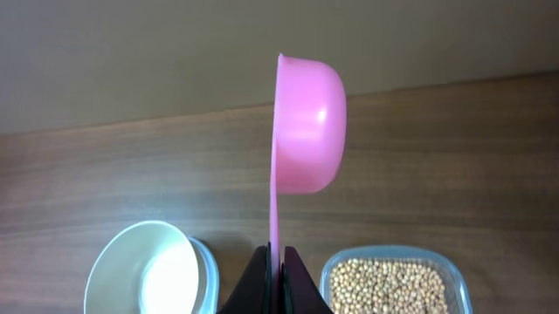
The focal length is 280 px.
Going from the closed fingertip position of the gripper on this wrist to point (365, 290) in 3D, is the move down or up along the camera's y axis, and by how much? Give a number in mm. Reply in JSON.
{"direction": "down", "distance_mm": 127}

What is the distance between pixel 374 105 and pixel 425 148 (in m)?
0.117

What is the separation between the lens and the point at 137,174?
0.575 metres

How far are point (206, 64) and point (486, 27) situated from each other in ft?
1.392

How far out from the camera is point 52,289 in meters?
0.508

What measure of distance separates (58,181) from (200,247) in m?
0.410

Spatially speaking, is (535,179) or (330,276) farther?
(535,179)

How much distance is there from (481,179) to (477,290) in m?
0.157

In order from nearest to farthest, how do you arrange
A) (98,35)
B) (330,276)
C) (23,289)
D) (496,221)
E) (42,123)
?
(330,276), (496,221), (98,35), (23,289), (42,123)

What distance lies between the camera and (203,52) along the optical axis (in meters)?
0.456

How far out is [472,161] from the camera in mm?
432

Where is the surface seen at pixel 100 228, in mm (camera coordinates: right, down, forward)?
(-338, 138, 540)

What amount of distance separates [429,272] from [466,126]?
25.1cm

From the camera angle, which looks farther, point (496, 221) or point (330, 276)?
point (496, 221)

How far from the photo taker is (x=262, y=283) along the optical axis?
0.222ft

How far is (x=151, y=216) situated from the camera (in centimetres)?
52.4

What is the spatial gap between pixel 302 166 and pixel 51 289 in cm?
62.8

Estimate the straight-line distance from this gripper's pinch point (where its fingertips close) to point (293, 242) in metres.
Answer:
0.363

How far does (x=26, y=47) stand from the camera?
17.93 inches

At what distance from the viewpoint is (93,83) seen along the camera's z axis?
53.3 centimetres

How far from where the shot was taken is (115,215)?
1.787ft

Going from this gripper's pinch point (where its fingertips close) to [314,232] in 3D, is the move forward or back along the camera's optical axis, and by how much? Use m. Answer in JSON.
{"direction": "forward", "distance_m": 0.348}

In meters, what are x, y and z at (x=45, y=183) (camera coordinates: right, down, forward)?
(-0.516, 0.061, 0.626)

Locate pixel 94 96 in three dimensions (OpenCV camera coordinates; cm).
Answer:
(-36.9, -12.2, 57.0)

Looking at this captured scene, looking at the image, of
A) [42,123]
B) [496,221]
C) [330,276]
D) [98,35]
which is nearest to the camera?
[330,276]

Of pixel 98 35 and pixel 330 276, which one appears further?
pixel 98 35

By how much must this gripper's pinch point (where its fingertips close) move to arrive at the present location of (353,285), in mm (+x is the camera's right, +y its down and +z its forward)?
(92, 121, 244)
